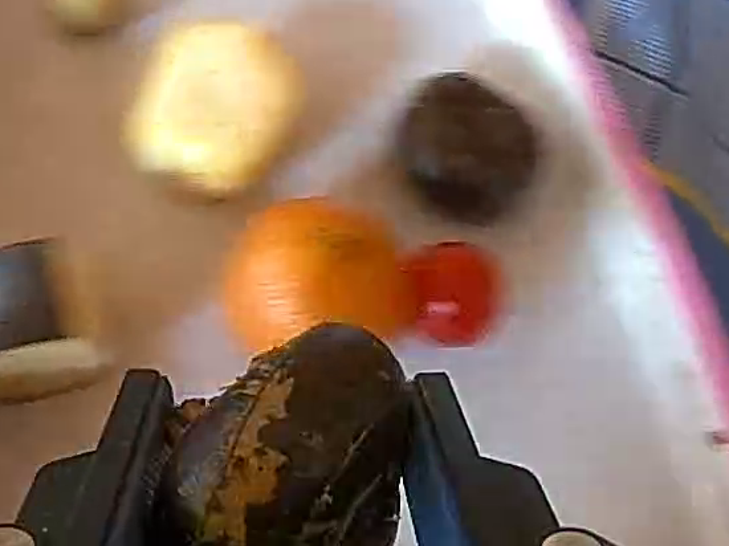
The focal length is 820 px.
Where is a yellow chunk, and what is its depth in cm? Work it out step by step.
Location: (211, 113)
Edges: (184, 184), (248, 26)
Apparent span = sqrt((248 - 184)^2 + (184 - 26)^2) = 170 px
True span: about 4.4 cm
Distance from the camera = focal length * true span / apparent span = 820 * 4.4 / 170 = 21.2 cm
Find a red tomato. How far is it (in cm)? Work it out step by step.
Location: (455, 281)
Edges: (445, 241), (466, 344)
Apparent span = sqrt((466 - 445)^2 + (344 - 241)^2) = 105 px
True span: about 2.5 cm
Distance from the camera = focal length * true span / apparent span = 820 * 2.5 / 105 = 19.5 cm
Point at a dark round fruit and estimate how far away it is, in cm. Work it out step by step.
Location: (469, 149)
Edges: (406, 109), (523, 190)
Apparent span = sqrt((523 - 406)^2 + (190 - 109)^2) = 142 px
True span: about 3.8 cm
Distance from the camera = focal length * true span / apparent span = 820 * 3.8 / 142 = 21.9 cm
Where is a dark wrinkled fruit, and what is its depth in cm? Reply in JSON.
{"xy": [277, 502], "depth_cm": 8.9}
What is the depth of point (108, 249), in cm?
19.6
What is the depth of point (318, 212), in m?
0.176
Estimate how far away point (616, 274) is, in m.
0.218
